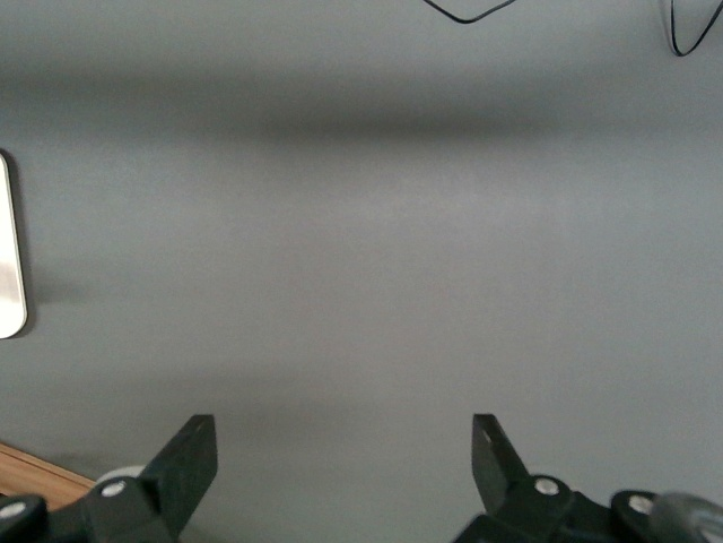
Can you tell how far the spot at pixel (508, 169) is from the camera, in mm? 574 mm
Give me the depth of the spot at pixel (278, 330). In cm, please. 60.0 cm
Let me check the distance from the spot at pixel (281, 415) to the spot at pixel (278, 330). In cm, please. 12.0 cm
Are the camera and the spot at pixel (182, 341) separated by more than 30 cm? yes
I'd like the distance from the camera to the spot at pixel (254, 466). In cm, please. 62.7 cm
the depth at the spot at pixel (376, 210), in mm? 580 mm
